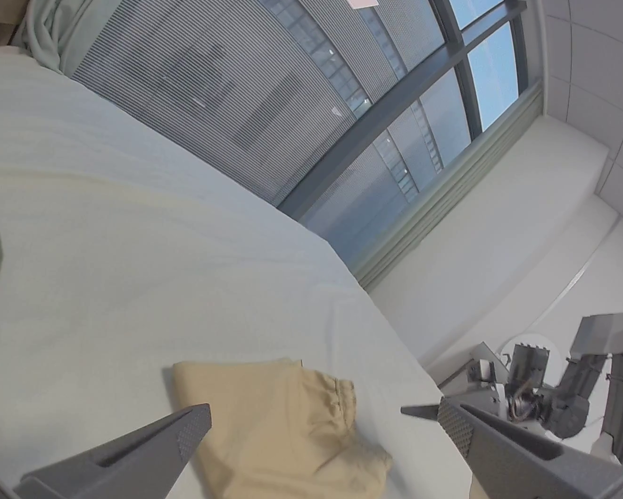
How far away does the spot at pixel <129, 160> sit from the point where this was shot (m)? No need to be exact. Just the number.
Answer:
0.5
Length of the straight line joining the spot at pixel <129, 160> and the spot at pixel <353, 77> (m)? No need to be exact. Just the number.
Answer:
1.2
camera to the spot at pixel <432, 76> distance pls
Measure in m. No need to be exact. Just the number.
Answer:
1.2
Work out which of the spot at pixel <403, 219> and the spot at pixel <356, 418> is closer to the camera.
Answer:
spot at pixel <356, 418>
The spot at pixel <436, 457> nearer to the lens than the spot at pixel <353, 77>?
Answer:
Yes.
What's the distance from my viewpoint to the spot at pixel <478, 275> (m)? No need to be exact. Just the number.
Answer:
1.7
